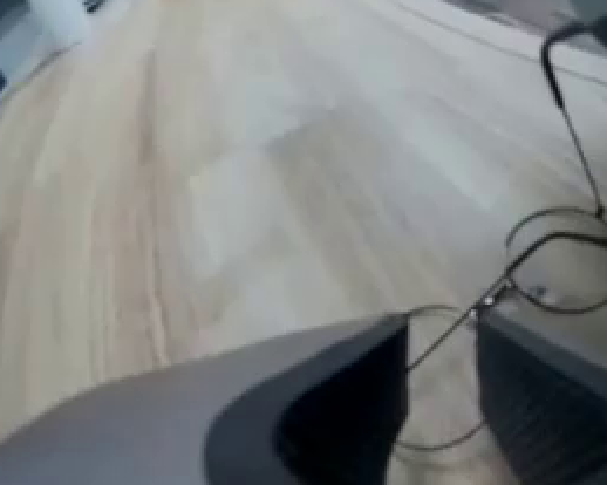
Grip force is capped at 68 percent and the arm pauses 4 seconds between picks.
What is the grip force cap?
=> 68 percent
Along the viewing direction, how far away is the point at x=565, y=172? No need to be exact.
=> 143 mm
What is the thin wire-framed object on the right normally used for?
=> Helping someone see better
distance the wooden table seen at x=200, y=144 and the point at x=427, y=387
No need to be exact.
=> 225 mm
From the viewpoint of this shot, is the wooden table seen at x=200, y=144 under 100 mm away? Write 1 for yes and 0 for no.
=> 0
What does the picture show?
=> A blurry close view of a pair of thin-framed glasses by a gripper's dark jaws, over a light wood-grain surface.
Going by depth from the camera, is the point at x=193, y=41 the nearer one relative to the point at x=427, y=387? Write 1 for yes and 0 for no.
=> 0
